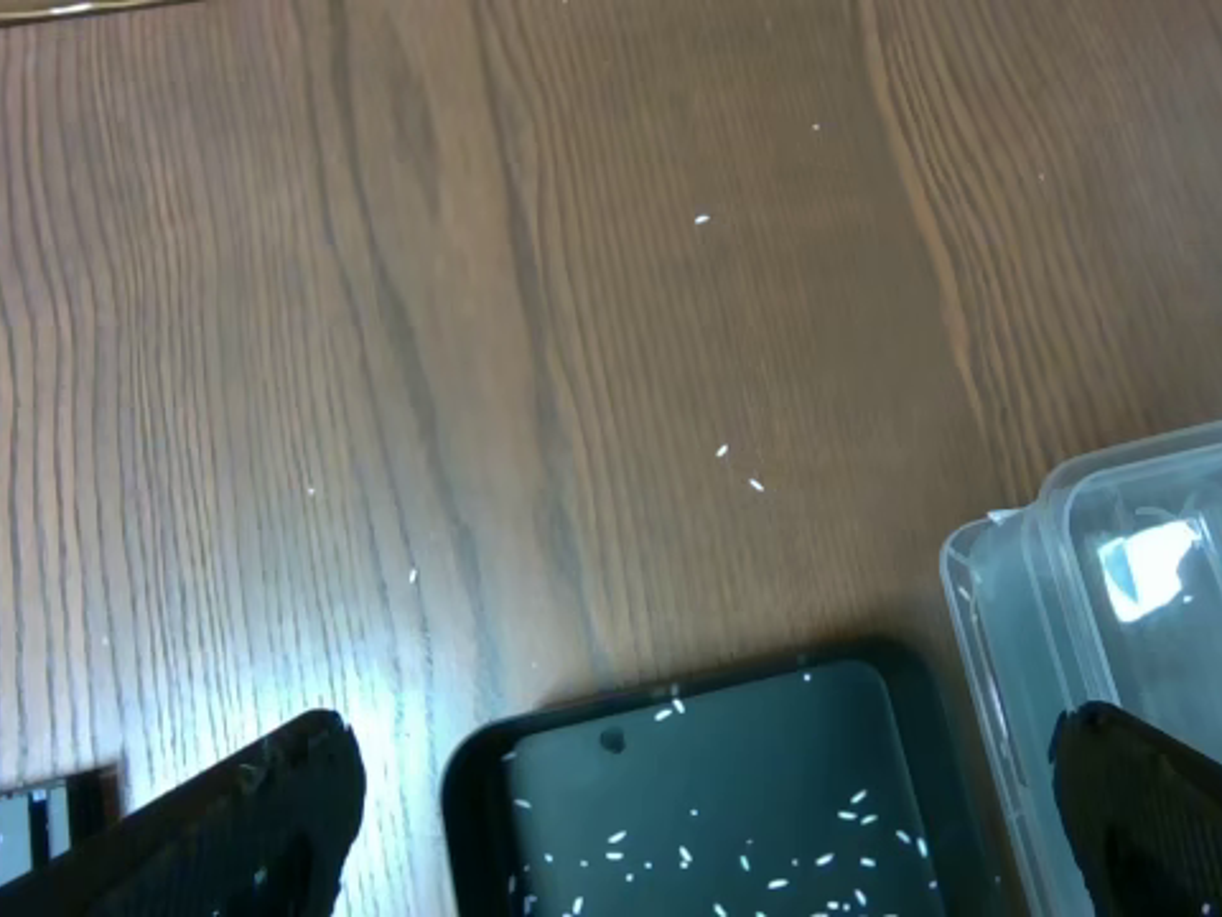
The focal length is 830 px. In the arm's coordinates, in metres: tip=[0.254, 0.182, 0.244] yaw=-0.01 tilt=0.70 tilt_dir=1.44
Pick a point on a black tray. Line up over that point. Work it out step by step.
Black tray: pixel (653, 801)
Spot straight below the gripper: (635, 688)
Gap right in the picture ≈ 0.007 m
Gap up in the picture ≈ -0.043 m
Picture right, in the arm's axes = (cos(yaw), sin(yaw)) = (cos(-0.01), sin(-0.01)) = (1.000, -0.010)
Picture up, in the arm's axes = (-sin(yaw), cos(yaw)) = (0.010, 1.000)
Move = gap right × picture right + gap up × picture up = 0.007 × (1.000, -0.010) + (-0.043) × (0.010, 1.000) = (0.007, -0.043) m
New position = tip + move = (0.254, 0.182) + (0.007, -0.043) = (0.261, 0.139) m
Distance to move = √(0.007² + (-0.043)²) = 0.044 m
Lined up before the move (within 0.02 m)? 0.044 ≥ 0.02, so no
